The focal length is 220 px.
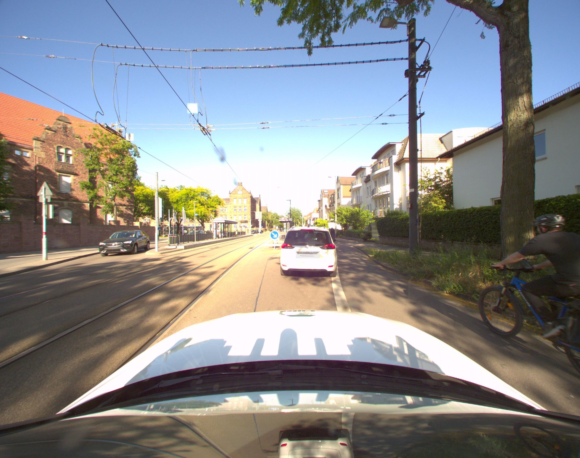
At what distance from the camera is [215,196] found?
56393mm

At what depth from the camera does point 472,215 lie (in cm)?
941

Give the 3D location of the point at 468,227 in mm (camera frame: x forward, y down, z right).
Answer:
(9669, -24, 7758)

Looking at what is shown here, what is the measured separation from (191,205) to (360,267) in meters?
54.1

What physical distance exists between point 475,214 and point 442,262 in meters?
5.49

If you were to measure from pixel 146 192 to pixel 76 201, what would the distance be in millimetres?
25923

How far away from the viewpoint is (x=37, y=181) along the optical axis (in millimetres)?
28491

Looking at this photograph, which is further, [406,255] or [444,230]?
[444,230]

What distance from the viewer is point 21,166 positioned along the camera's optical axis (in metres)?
27.6

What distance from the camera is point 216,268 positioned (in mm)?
8710

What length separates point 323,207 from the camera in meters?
67.2

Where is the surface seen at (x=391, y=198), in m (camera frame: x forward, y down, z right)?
(25.36, -3.41, 11.38)

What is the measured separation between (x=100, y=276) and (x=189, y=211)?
4611 cm

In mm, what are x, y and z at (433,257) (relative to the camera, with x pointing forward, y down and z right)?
(7245, 984, 4661)

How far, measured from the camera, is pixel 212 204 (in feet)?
186

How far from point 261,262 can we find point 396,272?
5.60m

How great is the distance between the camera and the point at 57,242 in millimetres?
17854

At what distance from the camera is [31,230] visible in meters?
15.7

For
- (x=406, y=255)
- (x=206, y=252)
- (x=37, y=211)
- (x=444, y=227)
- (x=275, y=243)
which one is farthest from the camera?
(x=37, y=211)

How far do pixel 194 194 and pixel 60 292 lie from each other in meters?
54.3

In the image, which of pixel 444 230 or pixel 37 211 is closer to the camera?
pixel 444 230

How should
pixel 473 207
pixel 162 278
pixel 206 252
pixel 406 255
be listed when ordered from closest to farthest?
pixel 162 278 → pixel 406 255 → pixel 473 207 → pixel 206 252

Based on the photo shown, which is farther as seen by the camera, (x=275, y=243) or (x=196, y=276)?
(x=275, y=243)
